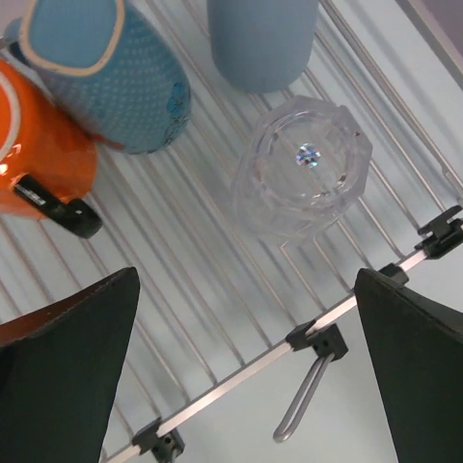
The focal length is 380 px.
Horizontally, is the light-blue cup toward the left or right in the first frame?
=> left
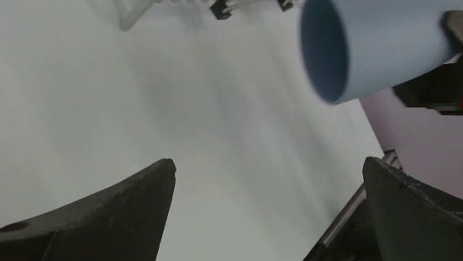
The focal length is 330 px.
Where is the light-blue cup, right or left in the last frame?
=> right
